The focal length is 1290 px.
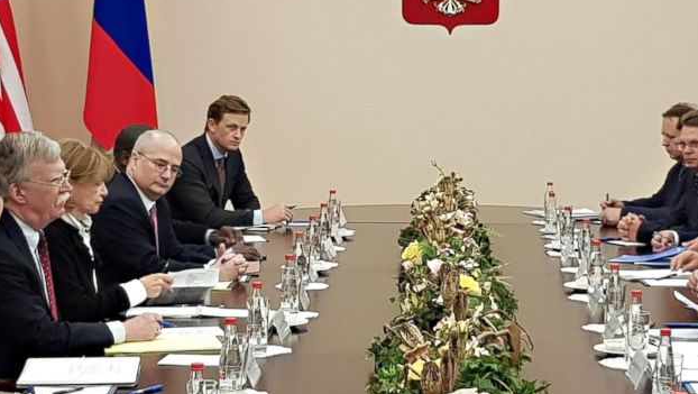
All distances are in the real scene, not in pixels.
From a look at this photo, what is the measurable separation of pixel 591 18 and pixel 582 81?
45 cm

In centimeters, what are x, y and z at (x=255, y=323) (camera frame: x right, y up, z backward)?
(-28, -37, -383)

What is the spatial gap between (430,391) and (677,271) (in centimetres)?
336

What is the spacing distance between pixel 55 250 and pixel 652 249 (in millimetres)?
3209

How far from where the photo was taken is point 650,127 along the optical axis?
30.5 ft

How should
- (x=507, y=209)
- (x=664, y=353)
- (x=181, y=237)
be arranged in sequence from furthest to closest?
(x=507, y=209) > (x=181, y=237) > (x=664, y=353)

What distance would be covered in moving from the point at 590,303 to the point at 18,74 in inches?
194

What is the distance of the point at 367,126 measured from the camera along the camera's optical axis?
9.39 m

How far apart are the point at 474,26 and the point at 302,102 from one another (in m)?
1.36

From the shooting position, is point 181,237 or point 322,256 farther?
point 181,237

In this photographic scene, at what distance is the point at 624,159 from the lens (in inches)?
367

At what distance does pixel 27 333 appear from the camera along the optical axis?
3869 millimetres

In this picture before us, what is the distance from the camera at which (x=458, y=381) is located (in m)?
2.56

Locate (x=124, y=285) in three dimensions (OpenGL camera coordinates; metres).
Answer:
(-0.79, -0.31, -4.61)

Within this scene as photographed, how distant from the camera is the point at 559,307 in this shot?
4587 mm

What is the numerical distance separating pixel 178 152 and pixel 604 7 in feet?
15.2

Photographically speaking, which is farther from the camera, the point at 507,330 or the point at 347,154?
the point at 347,154

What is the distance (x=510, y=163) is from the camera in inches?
369

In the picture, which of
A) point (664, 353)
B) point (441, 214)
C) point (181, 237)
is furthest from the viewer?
point (181, 237)

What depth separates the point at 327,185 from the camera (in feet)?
31.0

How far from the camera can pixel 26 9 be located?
9083mm

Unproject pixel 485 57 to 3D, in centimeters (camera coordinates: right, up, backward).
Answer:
(99, 101, -933)

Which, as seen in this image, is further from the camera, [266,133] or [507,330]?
[266,133]
